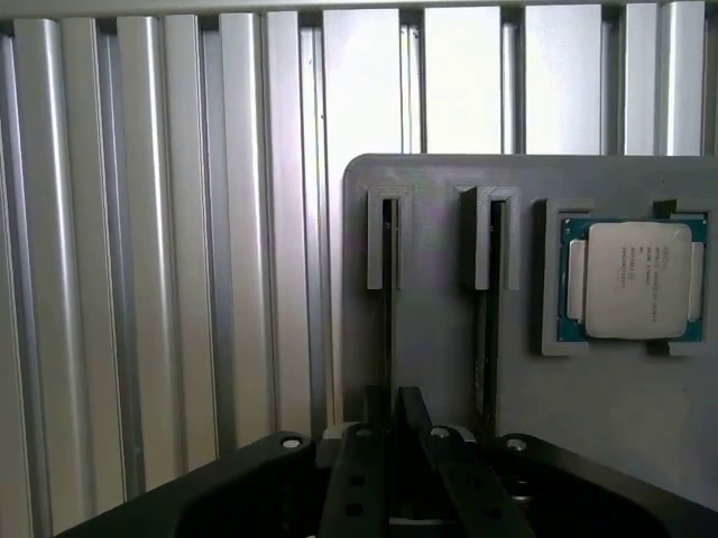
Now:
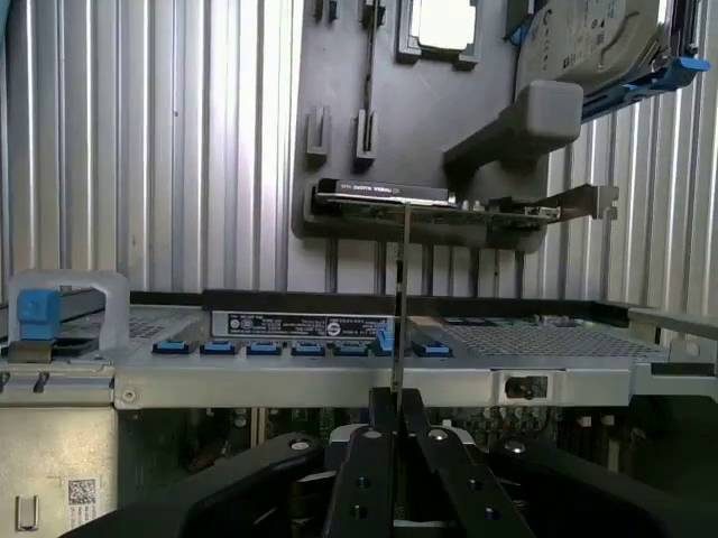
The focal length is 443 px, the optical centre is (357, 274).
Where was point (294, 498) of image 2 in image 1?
on the gripper
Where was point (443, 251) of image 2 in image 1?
out of view
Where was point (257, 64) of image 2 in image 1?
[264, 366]
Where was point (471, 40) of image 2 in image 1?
[697, 313]
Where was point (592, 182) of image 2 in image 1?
out of view
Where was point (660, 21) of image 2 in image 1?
out of view
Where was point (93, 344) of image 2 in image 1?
out of view
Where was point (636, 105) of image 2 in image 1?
out of view
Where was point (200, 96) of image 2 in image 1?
[166, 433]
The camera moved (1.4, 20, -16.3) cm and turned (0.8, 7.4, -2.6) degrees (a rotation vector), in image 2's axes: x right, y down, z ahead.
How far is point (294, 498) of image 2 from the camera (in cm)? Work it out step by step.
In image 1: it moves with the camera, so can't triangulate
Estimated depth ~ 9.8 cm
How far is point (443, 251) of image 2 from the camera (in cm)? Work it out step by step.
In image 1: out of view, so can't triangulate
Estimated depth ~ 36.4 cm
